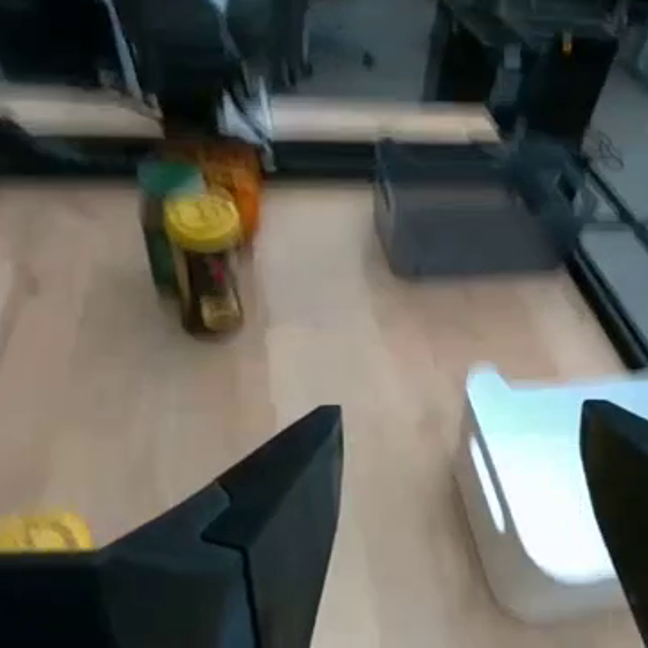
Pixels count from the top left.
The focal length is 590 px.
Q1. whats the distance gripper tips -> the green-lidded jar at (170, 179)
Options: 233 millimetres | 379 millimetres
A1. 379 millimetres

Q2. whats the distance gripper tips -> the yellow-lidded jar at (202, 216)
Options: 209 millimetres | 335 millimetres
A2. 335 millimetres

